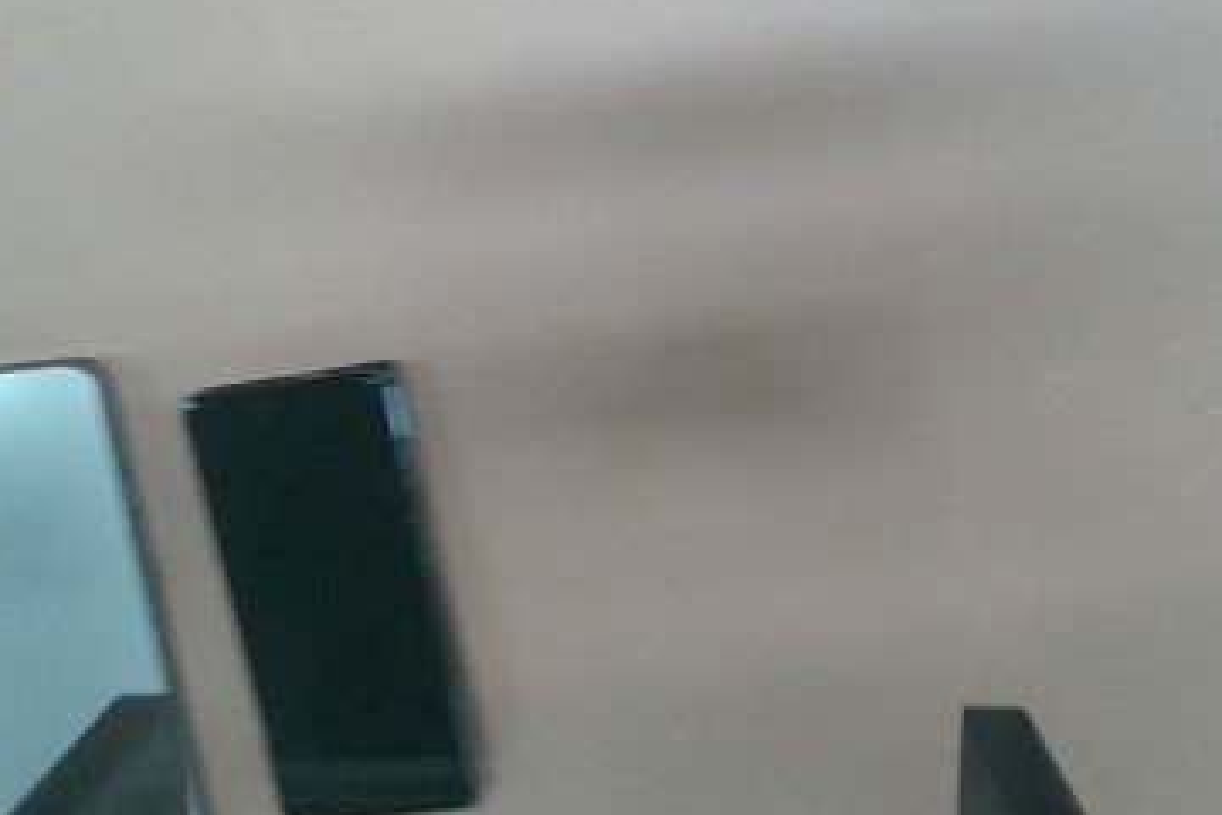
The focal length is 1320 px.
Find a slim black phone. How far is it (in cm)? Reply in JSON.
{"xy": [307, 456], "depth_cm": 42.8}
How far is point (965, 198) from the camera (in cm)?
40.8
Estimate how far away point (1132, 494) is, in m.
0.43
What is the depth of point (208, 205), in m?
0.42
